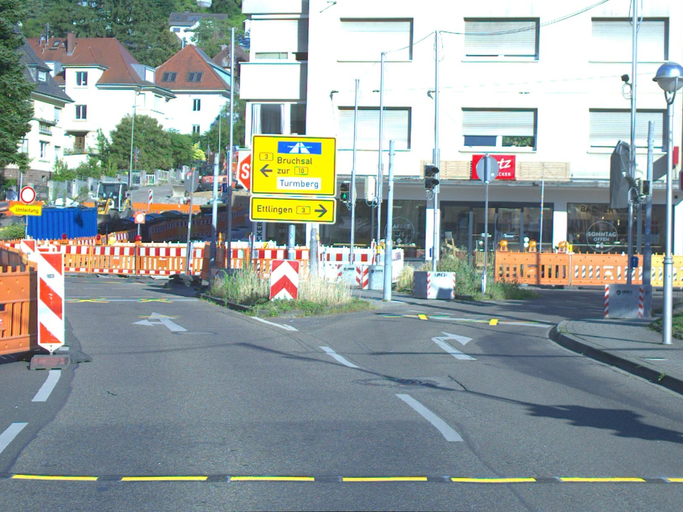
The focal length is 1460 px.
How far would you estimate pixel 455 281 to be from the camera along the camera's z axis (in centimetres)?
3275

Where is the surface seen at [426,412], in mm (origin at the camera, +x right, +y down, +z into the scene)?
(722, 1326, 12489)

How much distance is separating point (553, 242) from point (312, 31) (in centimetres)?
1154

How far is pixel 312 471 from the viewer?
9374 millimetres

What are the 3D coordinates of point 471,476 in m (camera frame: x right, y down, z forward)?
(0.83, 1.40, 9.33)

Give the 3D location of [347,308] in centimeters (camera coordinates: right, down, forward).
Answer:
(10, 96, 2722)

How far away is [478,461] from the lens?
33.1ft

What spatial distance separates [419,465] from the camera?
9.68 meters

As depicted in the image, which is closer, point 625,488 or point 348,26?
point 625,488

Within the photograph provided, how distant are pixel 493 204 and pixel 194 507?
135 ft

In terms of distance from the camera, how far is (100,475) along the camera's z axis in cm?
930

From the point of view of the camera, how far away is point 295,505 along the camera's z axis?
8342 millimetres

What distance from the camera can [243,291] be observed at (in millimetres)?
30000

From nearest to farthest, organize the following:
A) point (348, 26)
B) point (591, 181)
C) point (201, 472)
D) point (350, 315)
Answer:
point (201, 472) < point (350, 315) < point (591, 181) < point (348, 26)

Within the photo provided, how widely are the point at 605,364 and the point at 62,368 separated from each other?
21.7 feet

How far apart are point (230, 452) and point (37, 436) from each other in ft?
5.10

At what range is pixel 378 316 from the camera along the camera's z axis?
26.8m

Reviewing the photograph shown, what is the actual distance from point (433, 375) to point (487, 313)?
12.2m

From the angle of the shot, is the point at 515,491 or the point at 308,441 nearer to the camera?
the point at 515,491

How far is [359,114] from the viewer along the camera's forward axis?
49.7m

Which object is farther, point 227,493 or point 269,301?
point 269,301

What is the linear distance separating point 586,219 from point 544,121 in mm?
5518

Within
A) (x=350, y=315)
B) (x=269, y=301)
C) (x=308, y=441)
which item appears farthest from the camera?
(x=269, y=301)
